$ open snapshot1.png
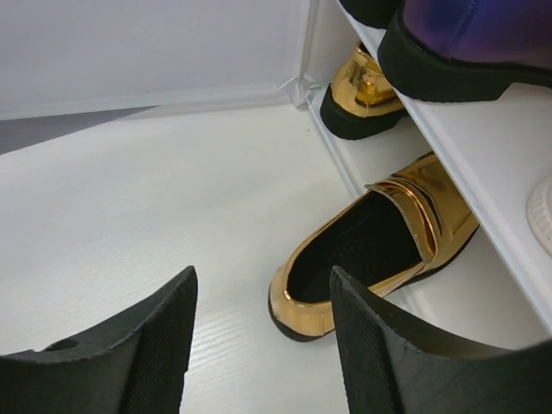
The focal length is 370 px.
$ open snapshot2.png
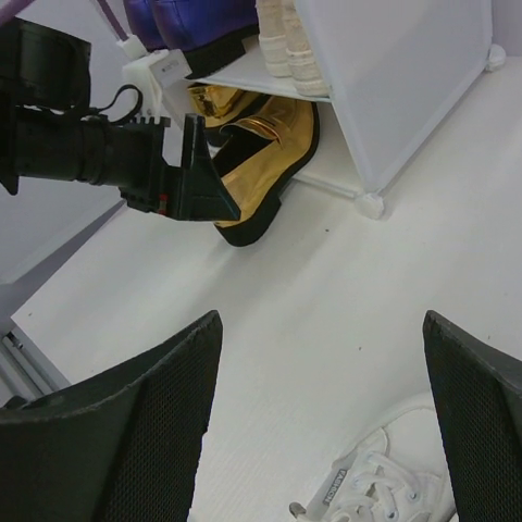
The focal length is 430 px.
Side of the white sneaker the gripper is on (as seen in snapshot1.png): left
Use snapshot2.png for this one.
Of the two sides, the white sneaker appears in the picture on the right.
